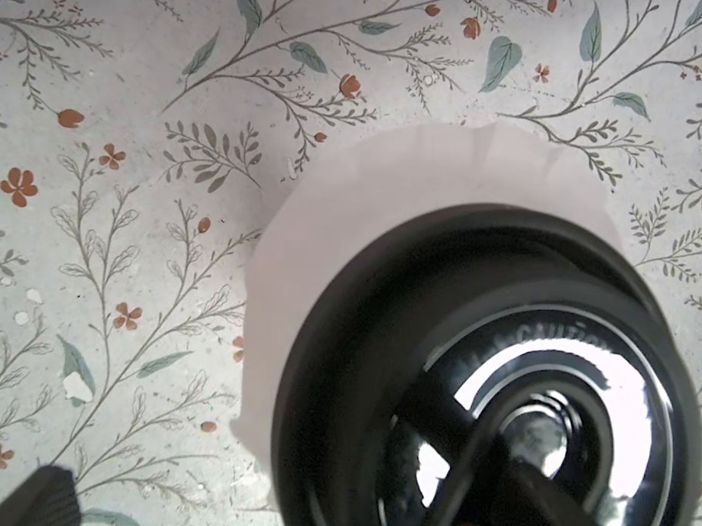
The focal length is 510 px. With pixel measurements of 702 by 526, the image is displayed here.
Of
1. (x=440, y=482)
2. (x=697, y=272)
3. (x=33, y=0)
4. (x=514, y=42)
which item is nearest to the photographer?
(x=440, y=482)

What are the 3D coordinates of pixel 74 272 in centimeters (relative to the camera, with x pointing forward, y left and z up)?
(24.0, 13.6, -0.4)

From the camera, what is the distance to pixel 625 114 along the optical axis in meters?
0.303

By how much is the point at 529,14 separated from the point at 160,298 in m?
0.243

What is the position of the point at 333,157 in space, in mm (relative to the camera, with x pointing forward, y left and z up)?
(264, 11, 52)

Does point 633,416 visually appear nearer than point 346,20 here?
Yes

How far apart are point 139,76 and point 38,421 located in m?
0.166

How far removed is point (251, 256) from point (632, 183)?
0.726 feet

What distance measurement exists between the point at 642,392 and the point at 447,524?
42 millimetres

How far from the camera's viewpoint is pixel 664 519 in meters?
0.106

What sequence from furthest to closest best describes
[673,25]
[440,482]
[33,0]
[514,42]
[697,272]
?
[697,272] → [673,25] → [514,42] → [33,0] → [440,482]

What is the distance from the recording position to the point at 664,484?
0.348 ft

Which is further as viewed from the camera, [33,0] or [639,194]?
[639,194]

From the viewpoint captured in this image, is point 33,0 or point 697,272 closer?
point 33,0

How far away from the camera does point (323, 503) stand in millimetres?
96

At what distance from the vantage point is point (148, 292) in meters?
0.250

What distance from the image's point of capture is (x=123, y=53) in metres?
0.230

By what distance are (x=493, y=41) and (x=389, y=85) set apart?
2.48 inches

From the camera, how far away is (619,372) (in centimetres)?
9.9

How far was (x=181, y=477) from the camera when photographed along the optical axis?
26.7cm

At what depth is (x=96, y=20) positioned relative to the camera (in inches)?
8.87

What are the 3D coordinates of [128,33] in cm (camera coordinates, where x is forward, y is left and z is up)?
(23.0, 10.9, 10.5)

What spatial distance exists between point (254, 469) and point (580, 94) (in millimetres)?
261
